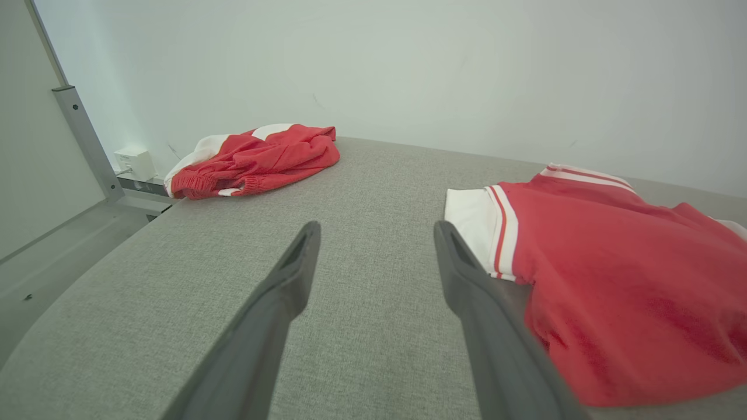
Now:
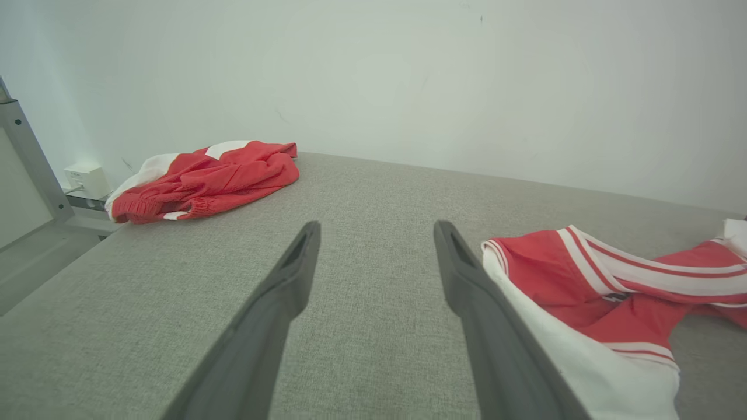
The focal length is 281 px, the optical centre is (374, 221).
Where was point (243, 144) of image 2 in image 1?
[286, 127]
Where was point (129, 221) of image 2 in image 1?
[186, 197]
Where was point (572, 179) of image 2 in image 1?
[615, 167]
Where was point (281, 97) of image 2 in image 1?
[318, 82]
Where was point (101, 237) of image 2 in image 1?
[149, 215]
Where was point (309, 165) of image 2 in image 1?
[348, 148]
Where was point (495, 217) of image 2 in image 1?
hidden
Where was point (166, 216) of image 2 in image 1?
[220, 192]
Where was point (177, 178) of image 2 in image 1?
[230, 157]
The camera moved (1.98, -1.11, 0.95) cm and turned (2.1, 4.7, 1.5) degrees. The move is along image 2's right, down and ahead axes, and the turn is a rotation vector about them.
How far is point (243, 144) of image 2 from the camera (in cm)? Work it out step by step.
In image 1: (286, 127)
Lens distortion: small
Corrected for the turn = (286, 127) rotated by (-2.1, -4.7, -1.5) degrees = (259, 138)
Shift in x = 259 - 243 = 16 px
Pixels from centre = 259 - 374 = -115 px
Depth = (focal length · move right - pixels from centre · move ahead) / shift = (281 · 1.98 - (-115) · 0.95) / 16 = (556.38 - (-109.25)) / 16 = 665.63 / 16 = 41.6 cm
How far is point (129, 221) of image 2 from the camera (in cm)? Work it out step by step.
In image 1: (186, 197)
Lens distortion: too large to triangulate
Estimated depth ≈ 29.6 cm
